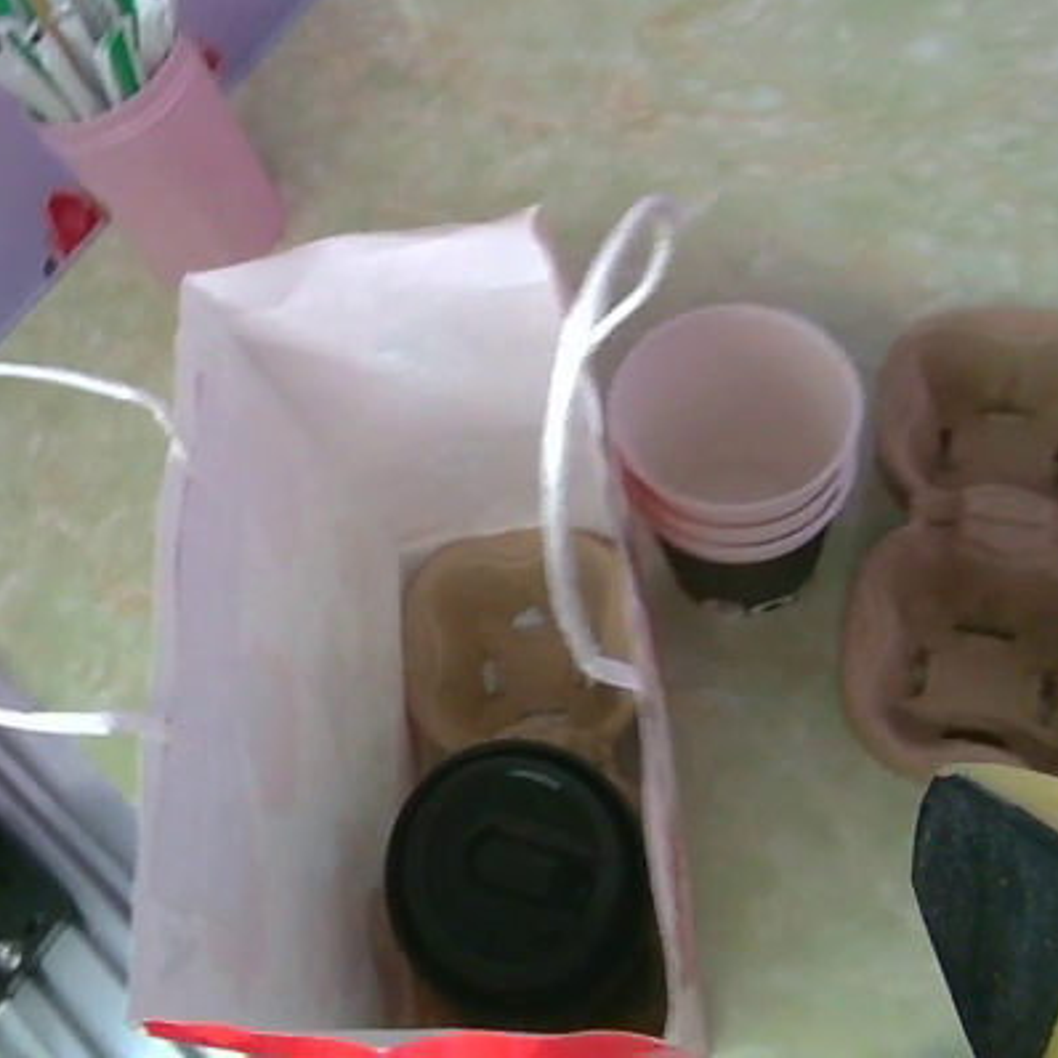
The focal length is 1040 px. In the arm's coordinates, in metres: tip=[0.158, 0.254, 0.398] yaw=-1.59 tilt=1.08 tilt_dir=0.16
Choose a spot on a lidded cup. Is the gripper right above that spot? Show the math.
Lidded cup: pixel (517, 878)
Where the gripper would land: below the image
Error right in the image ~ -0.049 m
Error up in the image ~ 0.046 m
Image right, in the arm's axes = (cos(yaw), sin(yaw)) = (cos(-1.59), sin(-1.59)) = (-0.019, -1.000)
Image up, in the arm's axes = (-sin(yaw), cos(yaw)) = (1.000, -0.019)
Move = error right * image right + error up * image up = -0.049 * (-0.019, -1.000) + 0.046 * (1.000, -0.019) = (0.047, 0.048) m
Target = tip + move = (0.158, 0.254) + (0.047, 0.048) = (0.205, 0.302) m
Length of the move = sqrt(0.047**2 + 0.048**2) = 0.067 m
Lined up (within 0.02 m)? 0.067 >= 0.02, so no
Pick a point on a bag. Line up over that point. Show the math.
Bag: pixel (328, 450)
Where the gripper would land: below the image
Error right in the image ~ -0.104 m
Error up in the image ~ 0.203 m
Image right, in the arm's axes = (cos(yaw), sin(yaw)) = (cos(-1.59), sin(-1.59)) = (-0.019, -1.000)
Image up, in the arm's axes = (-sin(yaw), cos(yaw)) = (1.000, -0.019)
Move = error right * image right + error up * image up = -0.104 * (-0.019, -1.000) + 0.203 * (1.000, -0.019) = (0.205, 0.100) m
Target = tip + move = (0.158, 0.254) + (0.205, 0.100) = (0.363, 0.354) m
Length of the move = sqrt(0.205**2 + 0.100**2) = 0.228 m
Lined up before moving (within 0.02 m)? 0.228 >= 0.02, so no
